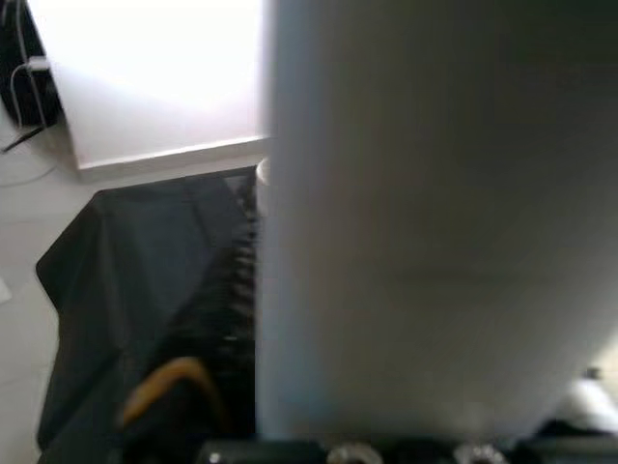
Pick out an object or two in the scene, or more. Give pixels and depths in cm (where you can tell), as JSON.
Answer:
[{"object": "pale floor", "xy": [39, 251]}, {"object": "bright white wall", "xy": [145, 67]}, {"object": "thick white tube", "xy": [424, 214], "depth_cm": 5.2}]

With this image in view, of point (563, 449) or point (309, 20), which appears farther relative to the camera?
point (563, 449)

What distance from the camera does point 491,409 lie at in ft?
0.249

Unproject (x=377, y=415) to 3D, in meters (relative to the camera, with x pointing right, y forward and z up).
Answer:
(0.013, 0.077, -0.037)

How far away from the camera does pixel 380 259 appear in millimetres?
56

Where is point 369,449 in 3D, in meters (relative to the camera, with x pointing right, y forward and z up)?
(0.010, 0.069, -0.040)

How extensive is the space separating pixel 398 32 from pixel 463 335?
0.152 ft

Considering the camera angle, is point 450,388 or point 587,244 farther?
point 450,388

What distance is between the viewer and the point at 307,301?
0.062m

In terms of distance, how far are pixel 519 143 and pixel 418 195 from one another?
0.044ft

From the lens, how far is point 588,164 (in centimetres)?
4.8

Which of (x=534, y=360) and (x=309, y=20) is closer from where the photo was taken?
(x=309, y=20)

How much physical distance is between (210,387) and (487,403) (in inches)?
2.09

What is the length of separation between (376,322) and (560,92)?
4.0 centimetres

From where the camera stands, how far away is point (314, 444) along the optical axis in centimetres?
6.4

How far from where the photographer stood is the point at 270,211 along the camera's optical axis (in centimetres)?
6.0

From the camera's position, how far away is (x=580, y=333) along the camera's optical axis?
6.6 centimetres

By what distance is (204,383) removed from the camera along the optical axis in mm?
73
